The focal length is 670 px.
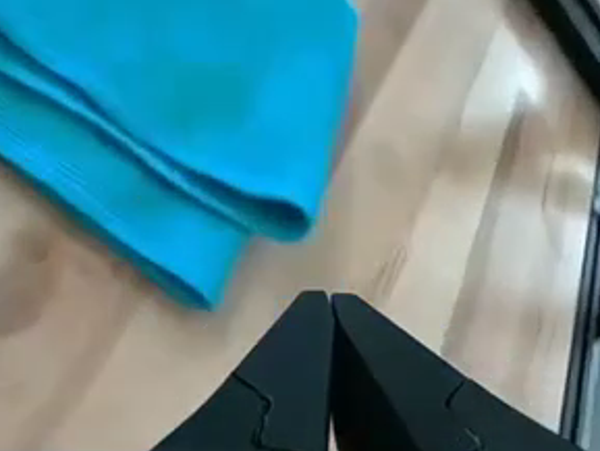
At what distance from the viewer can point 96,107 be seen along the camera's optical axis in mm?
205

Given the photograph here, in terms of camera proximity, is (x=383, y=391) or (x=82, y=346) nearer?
(x=383, y=391)

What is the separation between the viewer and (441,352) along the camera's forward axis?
0.303m

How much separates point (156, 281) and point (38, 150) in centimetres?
5.4

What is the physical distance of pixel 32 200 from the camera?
7.52 inches

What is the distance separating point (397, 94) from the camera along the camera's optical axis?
33.7 cm

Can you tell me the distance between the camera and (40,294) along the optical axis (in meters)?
0.186

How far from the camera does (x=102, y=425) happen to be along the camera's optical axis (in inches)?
7.39

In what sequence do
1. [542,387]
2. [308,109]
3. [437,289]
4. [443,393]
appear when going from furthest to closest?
[542,387] > [437,289] > [308,109] > [443,393]

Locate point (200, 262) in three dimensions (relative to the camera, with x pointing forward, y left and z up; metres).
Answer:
(0.219, 0.033, -0.012)

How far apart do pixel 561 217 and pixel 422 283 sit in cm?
16.4

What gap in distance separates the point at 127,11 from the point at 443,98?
198 mm

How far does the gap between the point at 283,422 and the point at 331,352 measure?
0.019 meters

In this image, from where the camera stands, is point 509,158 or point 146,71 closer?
point 146,71

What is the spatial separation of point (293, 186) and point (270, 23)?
0.224 ft

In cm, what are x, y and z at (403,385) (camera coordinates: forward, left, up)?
(7.3, -1.1, -1.7)

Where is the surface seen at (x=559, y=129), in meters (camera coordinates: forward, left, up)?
(0.463, -0.177, 0.065)

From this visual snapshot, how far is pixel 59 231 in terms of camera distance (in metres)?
0.194

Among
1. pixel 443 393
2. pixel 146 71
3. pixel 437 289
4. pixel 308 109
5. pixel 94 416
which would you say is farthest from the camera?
pixel 437 289

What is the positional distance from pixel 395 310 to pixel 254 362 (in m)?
0.217

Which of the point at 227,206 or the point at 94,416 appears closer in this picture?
the point at 94,416

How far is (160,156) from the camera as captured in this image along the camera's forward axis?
0.711ft

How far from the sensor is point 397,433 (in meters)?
0.068
